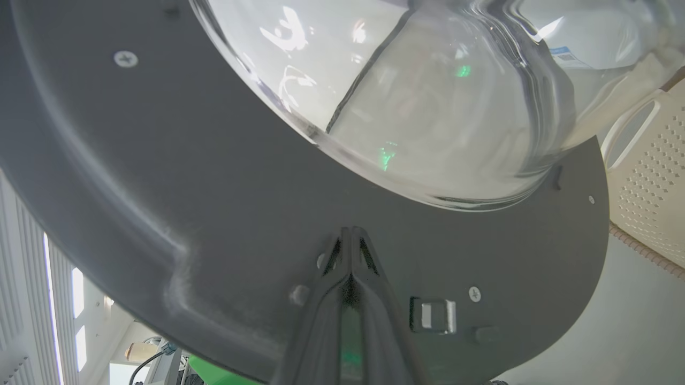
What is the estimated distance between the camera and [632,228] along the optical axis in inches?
15.99

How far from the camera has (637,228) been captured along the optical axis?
1.314 feet

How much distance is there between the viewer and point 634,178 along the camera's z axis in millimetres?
421

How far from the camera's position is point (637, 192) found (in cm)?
41.4

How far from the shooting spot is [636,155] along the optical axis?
0.42 meters
